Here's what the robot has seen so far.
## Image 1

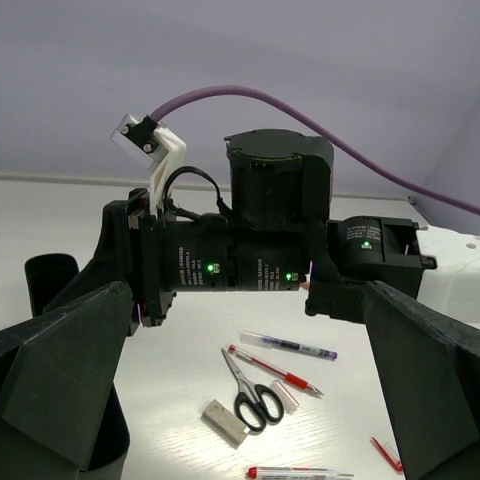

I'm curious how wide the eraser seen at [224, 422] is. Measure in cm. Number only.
2.6

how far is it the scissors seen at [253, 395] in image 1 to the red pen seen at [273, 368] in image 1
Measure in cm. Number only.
4.9

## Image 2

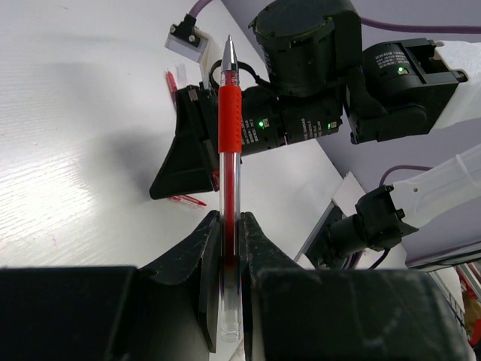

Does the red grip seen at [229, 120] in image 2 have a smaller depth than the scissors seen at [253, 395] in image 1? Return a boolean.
true

